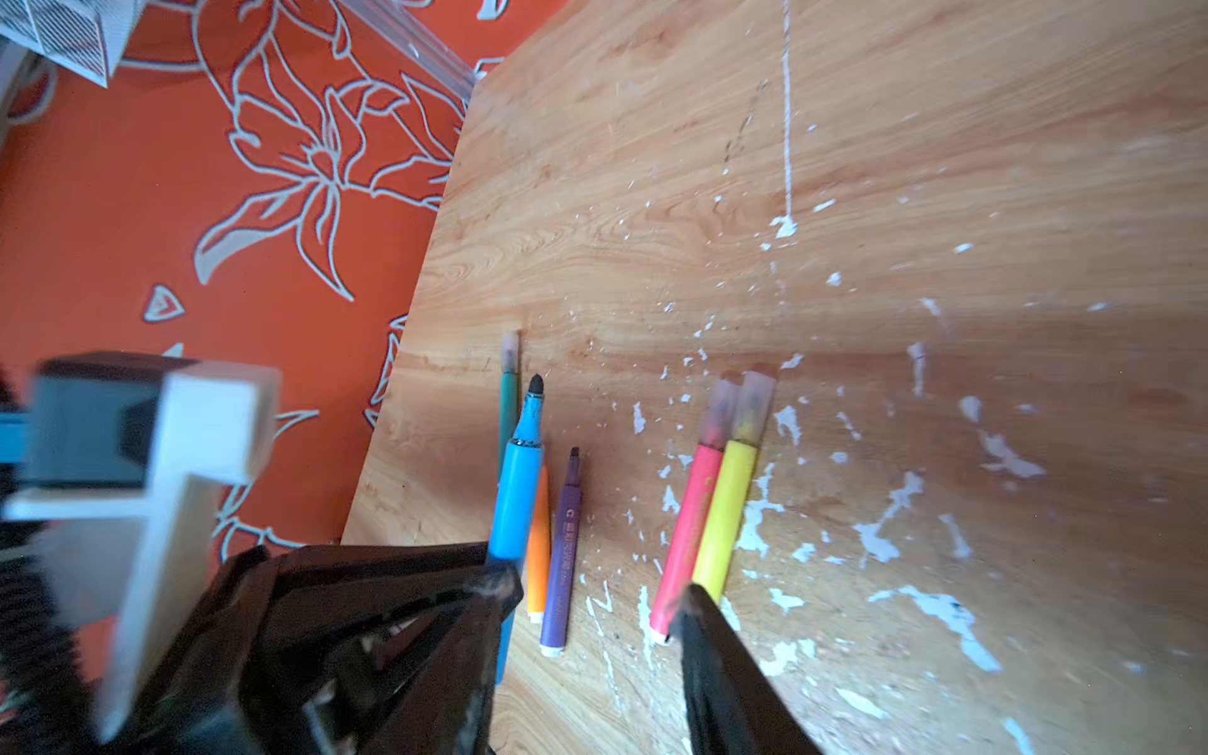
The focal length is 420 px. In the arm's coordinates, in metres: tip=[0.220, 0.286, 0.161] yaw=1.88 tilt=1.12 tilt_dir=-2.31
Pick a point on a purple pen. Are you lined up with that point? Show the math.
Purple pen: pixel (572, 494)
Spot straight below the gripper: (821, 588)
Offset right in the image ≈ -0.147 m
Offset up in the image ≈ 0.053 m
Image right, in the arm's axes = (cos(yaw), sin(yaw)) = (cos(1.88), sin(1.88)) = (-0.304, 0.953)
Image up, in the arm's axes = (-sin(yaw), cos(yaw)) = (-0.953, -0.304)
Move = offset right · image right + offset up · image up = -0.147 · (-0.304, 0.953) + 0.053 · (-0.953, -0.304) = (-0.006, -0.156) m
Goal = tip + move = (0.220, 0.286) + (-0.006, -0.156) = (0.214, 0.130) m
Length of the move = √((-0.006)² + (-0.156)²) = 0.156 m
Lined up (within 0.02 m)? 0.156 ≥ 0.02, so no
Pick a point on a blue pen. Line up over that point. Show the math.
Blue pen: pixel (522, 460)
Spot straight below the gripper: (821, 588)
Offset right in the image ≈ -0.058 m
Offset up in the image ≈ 0.044 m
Image right, in the arm's axes = (cos(yaw), sin(yaw)) = (cos(1.88), sin(1.88)) = (-0.304, 0.953)
Image up, in the arm's axes = (-sin(yaw), cos(yaw)) = (-0.953, -0.304)
Move = offset right · image right + offset up · image up = -0.058 · (-0.304, 0.953) + 0.044 · (-0.953, -0.304) = (-0.024, -0.069) m
Goal = tip + move = (0.220, 0.286) + (-0.024, -0.069) = (0.196, 0.217) m
Length of the move = √((-0.024)² + (-0.069)²) = 0.073 m
Lined up before the move (within 0.02 m)? 0.073 ≥ 0.02, so no
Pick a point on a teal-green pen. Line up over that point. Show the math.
Teal-green pen: pixel (509, 355)
Spot straight below the gripper: (821, 588)
Offset right in the image ≈ -0.232 m
Offset up in the image ≈ 0.182 m
Image right, in the arm's axes = (cos(yaw), sin(yaw)) = (cos(1.88), sin(1.88)) = (-0.304, 0.953)
Image up, in the arm's axes = (-sin(yaw), cos(yaw)) = (-0.953, -0.304)
Move = offset right · image right + offset up · image up = -0.232 · (-0.304, 0.953) + 0.182 · (-0.953, -0.304) = (-0.103, -0.276) m
Goal = tip + move = (0.220, 0.286) + (-0.103, -0.276) = (0.117, 0.010) m
Length of the move = √((-0.103)² + (-0.276)²) = 0.295 m
Lined up before the move (within 0.02 m)? 0.295 ≥ 0.02, so no
